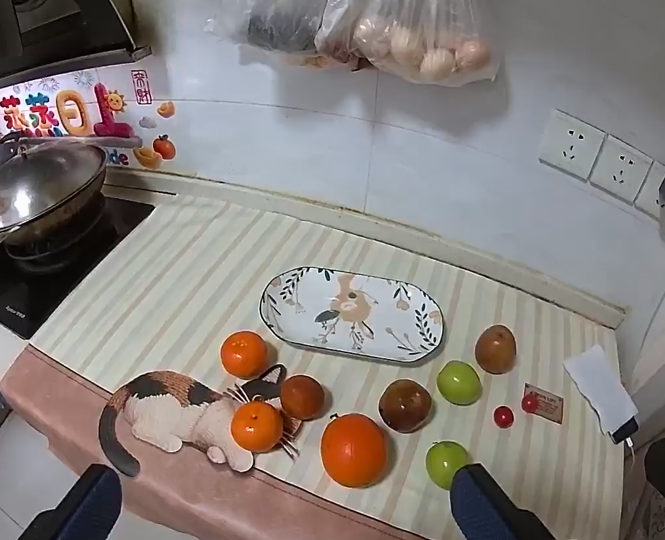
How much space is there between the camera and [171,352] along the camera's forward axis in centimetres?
55.2

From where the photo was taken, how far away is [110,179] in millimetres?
896

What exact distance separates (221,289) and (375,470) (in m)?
0.389

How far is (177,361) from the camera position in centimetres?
54.2

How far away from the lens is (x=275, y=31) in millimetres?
457

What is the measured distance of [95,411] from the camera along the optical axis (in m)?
0.468

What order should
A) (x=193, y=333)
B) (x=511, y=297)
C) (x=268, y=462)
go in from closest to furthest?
(x=268, y=462)
(x=193, y=333)
(x=511, y=297)

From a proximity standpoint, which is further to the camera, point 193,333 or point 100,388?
point 193,333

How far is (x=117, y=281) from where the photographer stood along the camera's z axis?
2.152 feet

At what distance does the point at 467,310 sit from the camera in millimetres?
657

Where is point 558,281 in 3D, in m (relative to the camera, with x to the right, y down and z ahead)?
(0.423, 0.002, 0.672)

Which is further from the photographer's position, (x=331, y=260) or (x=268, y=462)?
(x=331, y=260)

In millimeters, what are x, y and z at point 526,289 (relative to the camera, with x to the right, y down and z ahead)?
(365, 21, 700)

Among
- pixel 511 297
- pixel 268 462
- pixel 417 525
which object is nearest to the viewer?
pixel 417 525

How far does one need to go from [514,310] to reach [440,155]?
0.293 metres

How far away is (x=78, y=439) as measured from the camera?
17.03 inches

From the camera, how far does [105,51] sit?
1.832ft

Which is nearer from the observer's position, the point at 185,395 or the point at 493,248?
the point at 185,395

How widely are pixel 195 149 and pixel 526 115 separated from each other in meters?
0.619

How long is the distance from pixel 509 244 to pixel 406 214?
0.635 feet

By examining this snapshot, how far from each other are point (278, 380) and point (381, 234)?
35.5cm

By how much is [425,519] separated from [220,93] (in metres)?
0.745

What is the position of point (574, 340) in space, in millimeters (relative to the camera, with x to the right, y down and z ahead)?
(442, 103, 628)
